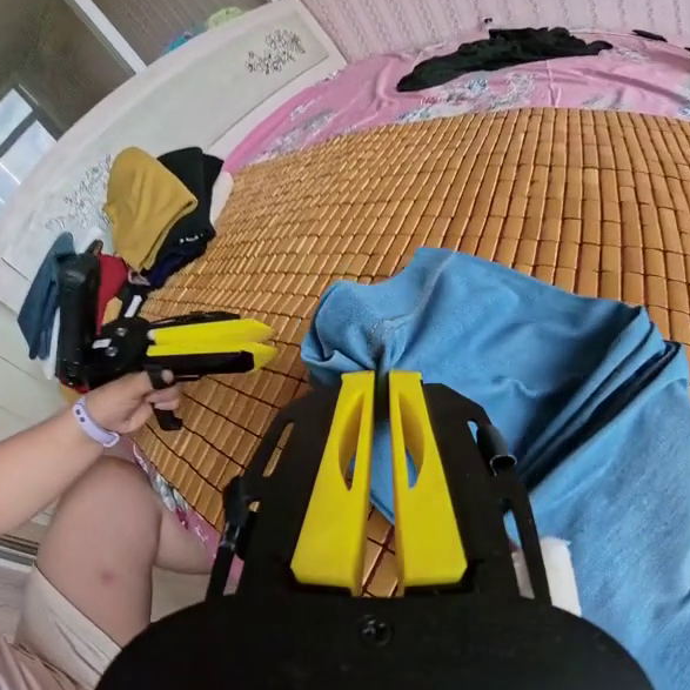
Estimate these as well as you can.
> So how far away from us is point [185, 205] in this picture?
about 77.4cm
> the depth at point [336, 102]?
about 117.2cm
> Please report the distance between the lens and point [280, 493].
about 7.2cm
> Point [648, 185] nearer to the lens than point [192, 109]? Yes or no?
yes
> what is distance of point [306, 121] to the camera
about 120.8cm
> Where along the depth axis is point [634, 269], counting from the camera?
about 27.8cm
